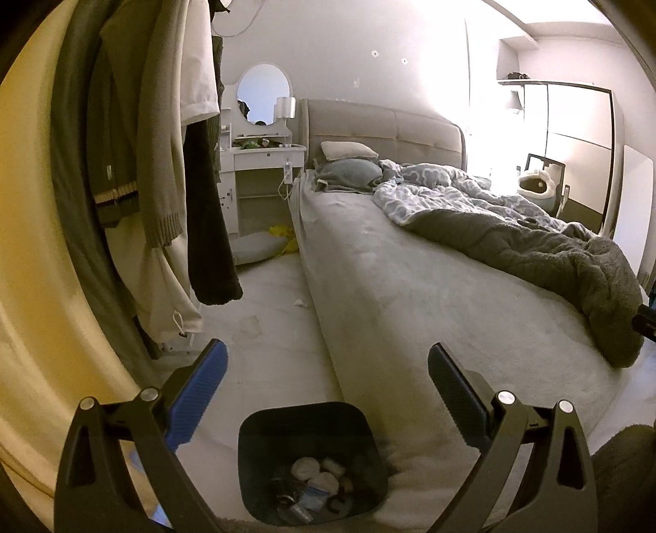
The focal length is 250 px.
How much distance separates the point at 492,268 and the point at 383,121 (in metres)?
1.641

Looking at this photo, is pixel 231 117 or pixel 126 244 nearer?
pixel 126 244

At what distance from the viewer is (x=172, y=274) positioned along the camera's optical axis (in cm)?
47.3

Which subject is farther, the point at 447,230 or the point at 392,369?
the point at 447,230

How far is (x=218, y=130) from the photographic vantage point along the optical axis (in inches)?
34.58

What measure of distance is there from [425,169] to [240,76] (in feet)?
5.041

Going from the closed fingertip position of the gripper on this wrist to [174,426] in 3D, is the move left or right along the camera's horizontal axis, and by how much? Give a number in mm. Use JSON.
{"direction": "left", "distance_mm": 47}

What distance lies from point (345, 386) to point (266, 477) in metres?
0.303

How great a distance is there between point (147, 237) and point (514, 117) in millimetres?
3103

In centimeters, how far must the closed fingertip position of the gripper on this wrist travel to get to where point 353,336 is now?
42.7

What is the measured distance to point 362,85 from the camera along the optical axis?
5.386 feet

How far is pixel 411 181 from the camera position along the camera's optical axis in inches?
60.99

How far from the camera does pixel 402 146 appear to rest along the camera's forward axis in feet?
5.807

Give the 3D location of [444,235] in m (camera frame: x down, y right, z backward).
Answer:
(-0.096, 0.323, -0.629)

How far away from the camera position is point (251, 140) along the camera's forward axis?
160.8 cm

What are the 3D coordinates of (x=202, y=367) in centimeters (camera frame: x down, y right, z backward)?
(3.6, -4.7, -8.3)

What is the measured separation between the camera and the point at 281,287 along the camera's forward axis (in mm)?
1239

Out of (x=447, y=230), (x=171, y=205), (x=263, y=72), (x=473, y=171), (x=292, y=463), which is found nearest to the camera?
(x=171, y=205)

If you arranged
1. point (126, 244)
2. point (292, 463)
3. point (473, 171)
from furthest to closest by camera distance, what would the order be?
point (473, 171) > point (292, 463) > point (126, 244)

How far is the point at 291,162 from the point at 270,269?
0.743 m

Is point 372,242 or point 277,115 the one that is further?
point 277,115

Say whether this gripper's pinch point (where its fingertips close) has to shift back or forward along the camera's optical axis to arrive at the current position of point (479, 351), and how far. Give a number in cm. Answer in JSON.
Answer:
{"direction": "forward", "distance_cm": 17.0}

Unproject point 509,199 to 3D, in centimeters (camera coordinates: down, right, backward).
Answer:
(-43.8, 112.0, -119.9)

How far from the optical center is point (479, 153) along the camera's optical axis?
2.016m

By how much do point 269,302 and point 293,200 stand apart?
727mm

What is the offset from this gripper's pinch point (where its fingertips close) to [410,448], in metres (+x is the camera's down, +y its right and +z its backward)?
(0.207, 0.116, -0.137)

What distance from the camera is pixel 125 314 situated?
1.566 ft
